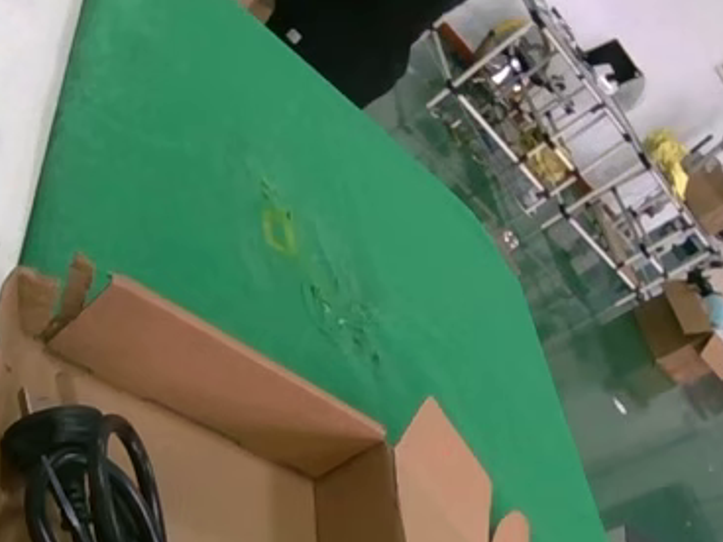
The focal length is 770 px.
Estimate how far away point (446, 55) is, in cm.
502.5
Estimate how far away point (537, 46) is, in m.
4.698
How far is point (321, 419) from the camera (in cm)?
38.4
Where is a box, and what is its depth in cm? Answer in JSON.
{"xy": [674, 325], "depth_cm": 499.8}
